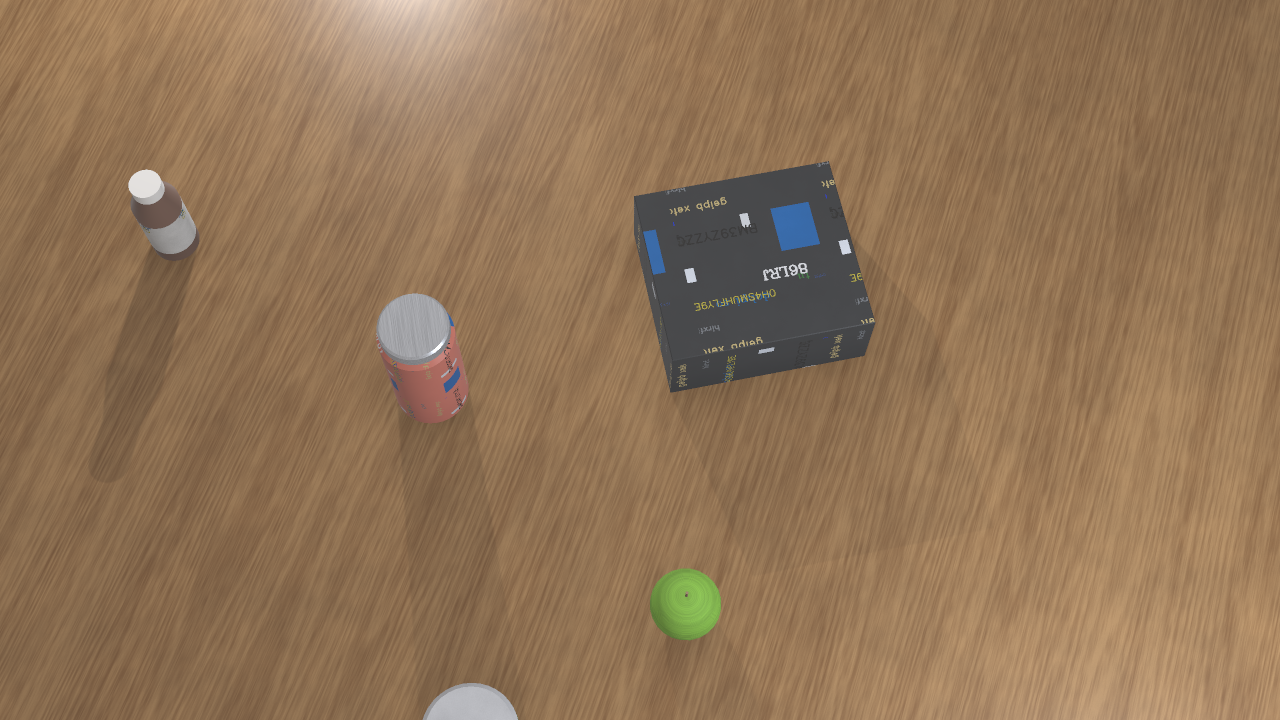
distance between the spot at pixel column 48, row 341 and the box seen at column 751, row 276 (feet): 2.2
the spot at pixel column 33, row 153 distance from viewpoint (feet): 5.4
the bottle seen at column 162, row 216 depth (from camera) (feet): 5.0
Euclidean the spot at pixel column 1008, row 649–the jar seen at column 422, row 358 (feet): 1.9
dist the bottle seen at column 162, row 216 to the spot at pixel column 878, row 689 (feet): 2.6
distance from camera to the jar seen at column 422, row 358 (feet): 4.6
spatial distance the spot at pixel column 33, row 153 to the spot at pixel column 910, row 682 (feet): 3.3
